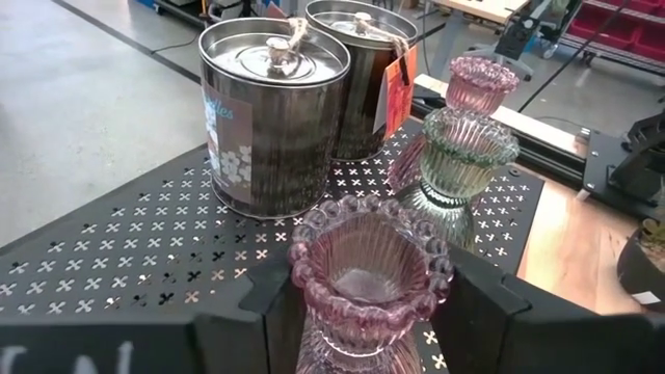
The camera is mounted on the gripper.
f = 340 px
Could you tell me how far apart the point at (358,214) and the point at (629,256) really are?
44.2 centimetres

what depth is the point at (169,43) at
251.6 centimetres

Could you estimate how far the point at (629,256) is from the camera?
37.8 centimetres

